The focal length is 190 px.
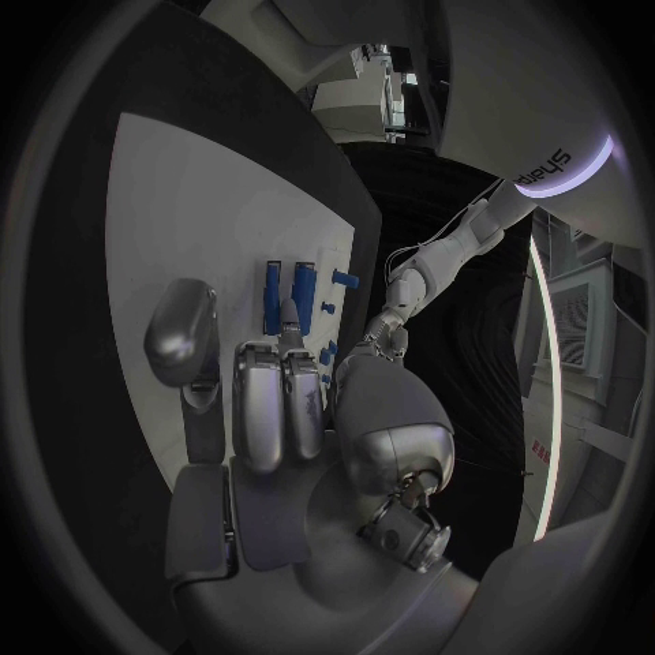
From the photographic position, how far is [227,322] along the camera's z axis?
0.14 meters

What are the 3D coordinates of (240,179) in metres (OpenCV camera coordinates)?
(-0.061, -0.088, 0.113)

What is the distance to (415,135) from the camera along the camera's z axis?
1023 mm

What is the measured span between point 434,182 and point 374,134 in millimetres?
547

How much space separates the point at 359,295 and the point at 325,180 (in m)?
0.36

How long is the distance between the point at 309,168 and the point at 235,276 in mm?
137

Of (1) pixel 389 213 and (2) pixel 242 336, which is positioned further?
(1) pixel 389 213

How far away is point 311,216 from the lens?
20.9 centimetres

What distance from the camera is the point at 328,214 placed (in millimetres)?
244

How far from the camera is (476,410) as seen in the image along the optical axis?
2.536 feet

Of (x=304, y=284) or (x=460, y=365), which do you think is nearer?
(x=304, y=284)

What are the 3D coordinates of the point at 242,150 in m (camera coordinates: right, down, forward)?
(-0.060, -0.106, 0.106)

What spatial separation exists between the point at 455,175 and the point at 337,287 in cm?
129.9

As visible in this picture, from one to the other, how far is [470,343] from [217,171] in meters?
1.17

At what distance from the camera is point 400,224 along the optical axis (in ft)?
3.67

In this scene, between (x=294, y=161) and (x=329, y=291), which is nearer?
(x=294, y=161)

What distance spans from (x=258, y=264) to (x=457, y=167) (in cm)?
147.8

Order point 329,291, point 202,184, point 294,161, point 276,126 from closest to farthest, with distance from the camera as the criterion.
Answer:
point 202,184, point 276,126, point 294,161, point 329,291

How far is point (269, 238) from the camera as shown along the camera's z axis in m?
0.16

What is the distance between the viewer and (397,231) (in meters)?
1.11

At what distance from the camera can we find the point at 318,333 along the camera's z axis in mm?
302

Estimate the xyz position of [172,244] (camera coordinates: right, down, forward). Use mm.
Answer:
(-87, -38, 82)

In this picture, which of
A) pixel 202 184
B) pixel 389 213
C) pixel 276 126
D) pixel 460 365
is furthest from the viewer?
pixel 389 213
